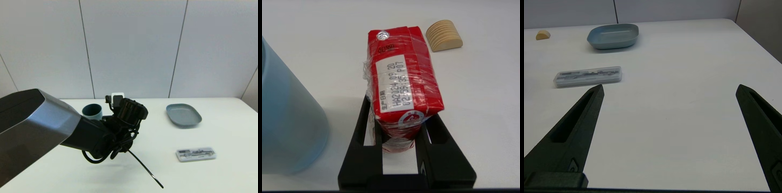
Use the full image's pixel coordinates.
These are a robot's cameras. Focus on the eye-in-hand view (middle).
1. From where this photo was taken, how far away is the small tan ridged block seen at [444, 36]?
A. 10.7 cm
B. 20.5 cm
B
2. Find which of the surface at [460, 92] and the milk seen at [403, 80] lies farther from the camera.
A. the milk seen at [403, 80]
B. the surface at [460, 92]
B
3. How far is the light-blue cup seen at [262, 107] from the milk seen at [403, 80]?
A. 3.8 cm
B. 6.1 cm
B
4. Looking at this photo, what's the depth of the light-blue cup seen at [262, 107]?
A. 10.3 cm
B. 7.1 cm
B
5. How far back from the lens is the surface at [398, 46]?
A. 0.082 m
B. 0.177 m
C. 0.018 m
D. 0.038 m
A
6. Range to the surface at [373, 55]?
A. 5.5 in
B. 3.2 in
B
